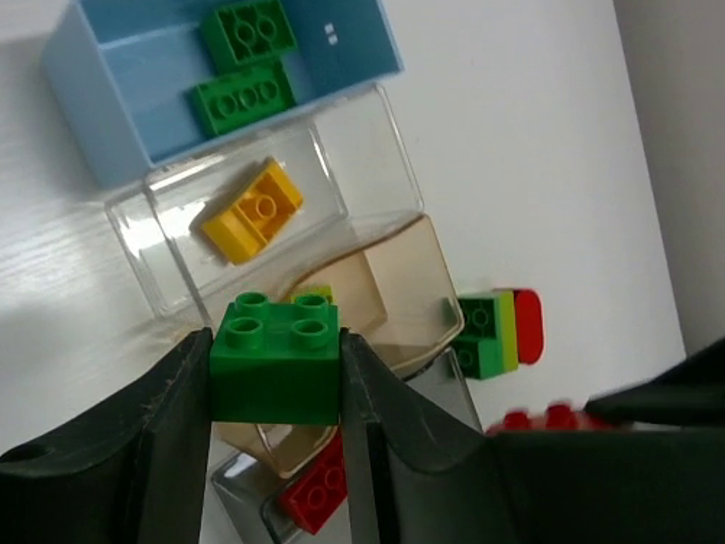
Not the length, the width: how wide is the yellow lego at (243, 229)?
=> 3.1 cm, roughly.
Quick question, how long is the yellow lego at (243, 229)?
=> close to 5.7 cm
From the camera, how far is the yellow lego at (243, 229)?
=> 31.9 cm or so.
How far does the camera sit from the blue container at (125, 57)?
=> About 30.0 cm.
